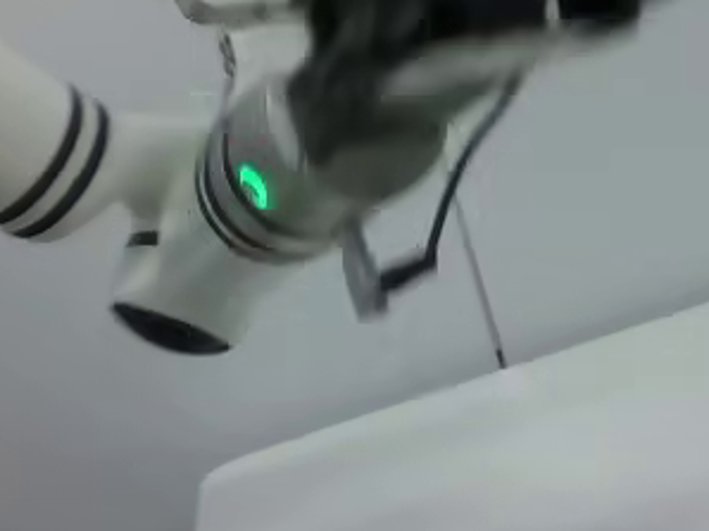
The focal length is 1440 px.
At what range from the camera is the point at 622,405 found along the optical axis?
0.74 meters

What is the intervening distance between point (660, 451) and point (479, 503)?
8.8cm

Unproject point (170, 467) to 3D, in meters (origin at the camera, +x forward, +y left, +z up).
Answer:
(0.890, 0.110, -0.122)

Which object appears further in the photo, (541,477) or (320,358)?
(320,358)

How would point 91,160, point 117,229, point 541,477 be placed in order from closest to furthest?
1. point 91,160
2. point 541,477
3. point 117,229

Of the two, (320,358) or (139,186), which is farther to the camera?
(320,358)

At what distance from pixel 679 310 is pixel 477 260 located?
134 mm

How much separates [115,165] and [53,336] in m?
0.33

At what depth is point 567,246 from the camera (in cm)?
88.2

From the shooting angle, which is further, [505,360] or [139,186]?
[505,360]

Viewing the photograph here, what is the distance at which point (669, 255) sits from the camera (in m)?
0.89

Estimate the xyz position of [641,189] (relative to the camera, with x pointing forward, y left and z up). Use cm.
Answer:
(87.9, -17.7, 4.7)

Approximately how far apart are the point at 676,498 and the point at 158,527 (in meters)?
0.39

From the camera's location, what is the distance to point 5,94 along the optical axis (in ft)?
1.78

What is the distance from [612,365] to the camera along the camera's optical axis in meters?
0.82

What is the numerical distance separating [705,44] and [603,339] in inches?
7.56

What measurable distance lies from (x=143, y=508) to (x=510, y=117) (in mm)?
324

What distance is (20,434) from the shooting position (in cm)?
88.2

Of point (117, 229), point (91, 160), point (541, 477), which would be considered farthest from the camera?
point (117, 229)

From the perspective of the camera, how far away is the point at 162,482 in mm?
891

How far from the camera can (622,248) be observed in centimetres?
88.5

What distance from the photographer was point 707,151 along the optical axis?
2.881ft

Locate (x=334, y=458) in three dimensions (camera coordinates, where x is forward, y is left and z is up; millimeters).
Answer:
(805, 11, -107)
